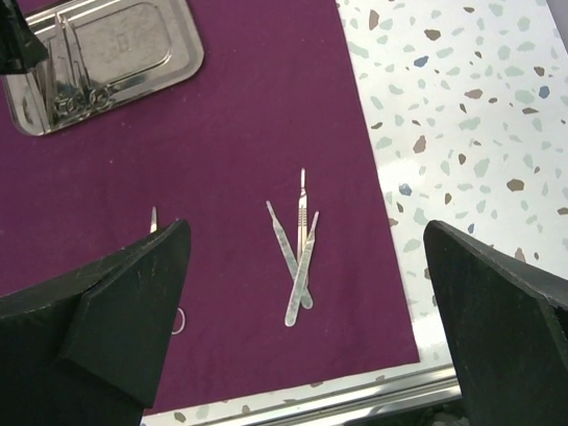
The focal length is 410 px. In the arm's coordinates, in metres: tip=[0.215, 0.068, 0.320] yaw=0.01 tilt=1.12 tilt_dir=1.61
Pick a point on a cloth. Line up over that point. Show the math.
Cloth: pixel (220, 144)
Going straight down, the gripper lands at: (330, 265)
Gap right in the picture ~ -0.126 m
Gap up in the picture ~ 0.139 m
Picture right, in the arm's axes = (cos(yaw), sin(yaw)) = (cos(0.01), sin(0.01)) = (1.000, 0.010)
Picture up, in the arm's axes = (-sin(yaw), cos(yaw)) = (-0.010, 1.000)
Move = gap right * picture right + gap up * picture up = -0.126 * (1.000, 0.010) + 0.139 * (-0.010, 1.000) = (-0.127, 0.138) m
New position = tip + move = (0.215, 0.068) + (-0.127, 0.138) = (0.088, 0.206) m
Length of the move = sqrt((-0.127)**2 + 0.138**2) = 0.188 m
Lined up before the move (within 0.02 m)? 0.188 >= 0.02, so no
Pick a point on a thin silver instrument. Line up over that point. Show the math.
Thin silver instrument: pixel (279, 232)
Going straight down, the gripper lands at: (330, 265)
Gap right in the picture ~ -0.056 m
Gap up in the picture ~ 0.037 m
Picture right, in the arm's axes = (cos(yaw), sin(yaw)) = (cos(0.01), sin(0.01)) = (1.000, 0.010)
Picture up, in the arm's axes = (-sin(yaw), cos(yaw)) = (-0.010, 1.000)
Move = gap right * picture right + gap up * picture up = -0.056 * (1.000, 0.010) + 0.037 * (-0.010, 1.000) = (-0.056, 0.036) m
New position = tip + move = (0.215, 0.068) + (-0.056, 0.036) = (0.159, 0.104) m
Length of the move = sqrt((-0.056)**2 + 0.036**2) = 0.067 m
Lined up before the move (within 0.02 m)? 0.067 >= 0.02, so no
